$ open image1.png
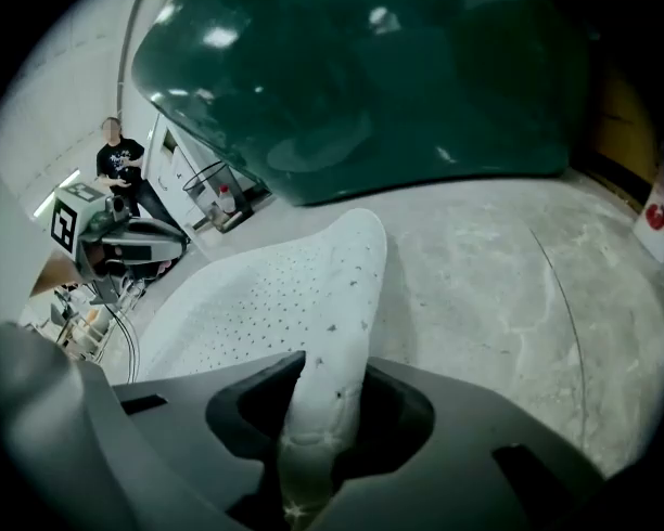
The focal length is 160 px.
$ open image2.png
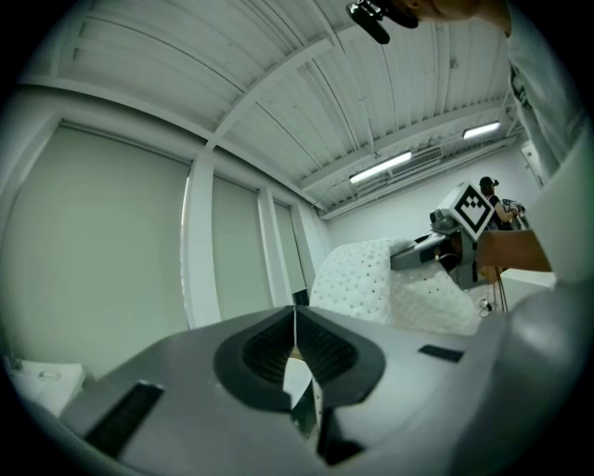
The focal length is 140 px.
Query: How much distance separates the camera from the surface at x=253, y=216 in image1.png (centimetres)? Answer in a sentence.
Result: The camera is separated from the surface at x=253, y=216 in image1.png by 62.0 centimeters.
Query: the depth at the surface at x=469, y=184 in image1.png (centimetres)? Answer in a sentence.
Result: The surface at x=469, y=184 in image1.png has a depth from the camera of 23.6 centimeters.
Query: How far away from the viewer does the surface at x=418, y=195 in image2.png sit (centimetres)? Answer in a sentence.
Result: The surface at x=418, y=195 in image2.png is at a depth of 253.9 centimeters.
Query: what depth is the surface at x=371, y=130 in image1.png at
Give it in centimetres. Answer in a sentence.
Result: The surface at x=371, y=130 in image1.png sits 21.9 centimeters from the camera.
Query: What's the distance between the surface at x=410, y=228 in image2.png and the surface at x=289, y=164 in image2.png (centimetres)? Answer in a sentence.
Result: distance from the surface at x=410, y=228 in image2.png to the surface at x=289, y=164 in image2.png is roughly 288.6 centimeters
